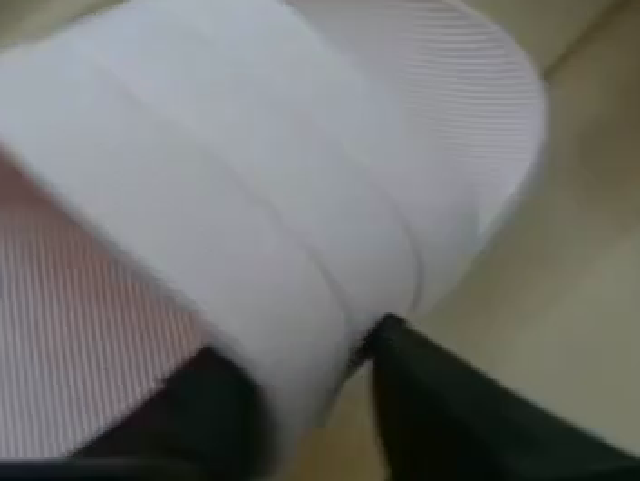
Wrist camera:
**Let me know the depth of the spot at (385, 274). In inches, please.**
4.6 in.

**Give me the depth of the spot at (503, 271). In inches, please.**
7.8 in.

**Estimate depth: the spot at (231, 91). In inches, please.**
4.5 in.

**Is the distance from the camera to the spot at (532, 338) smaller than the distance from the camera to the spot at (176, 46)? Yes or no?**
No.

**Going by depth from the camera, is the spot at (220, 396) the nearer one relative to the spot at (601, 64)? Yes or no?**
Yes.

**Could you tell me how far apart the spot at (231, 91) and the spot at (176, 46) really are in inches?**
0.6 in.

